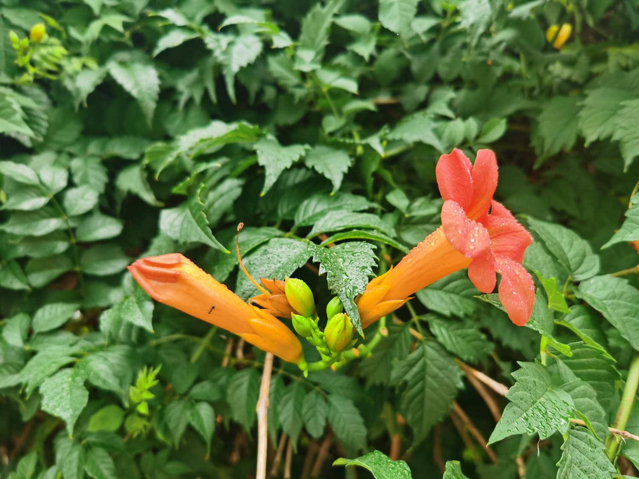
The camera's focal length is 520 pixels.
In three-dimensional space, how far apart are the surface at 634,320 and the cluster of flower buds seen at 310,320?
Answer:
12.3 cm.
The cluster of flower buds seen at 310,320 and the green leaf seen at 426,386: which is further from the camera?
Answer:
The green leaf.
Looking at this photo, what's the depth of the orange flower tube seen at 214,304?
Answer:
18.7 cm.
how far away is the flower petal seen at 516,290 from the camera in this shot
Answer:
16.6 cm.
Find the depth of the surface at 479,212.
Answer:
18.4 cm.
